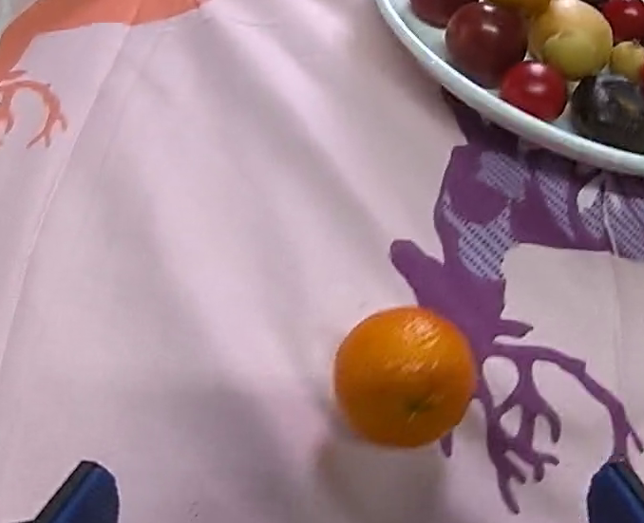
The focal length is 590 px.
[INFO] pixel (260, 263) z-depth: 232 millimetres
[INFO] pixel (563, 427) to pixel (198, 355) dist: 140 millimetres
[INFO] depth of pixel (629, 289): 226 millimetres
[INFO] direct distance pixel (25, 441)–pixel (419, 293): 165 millimetres
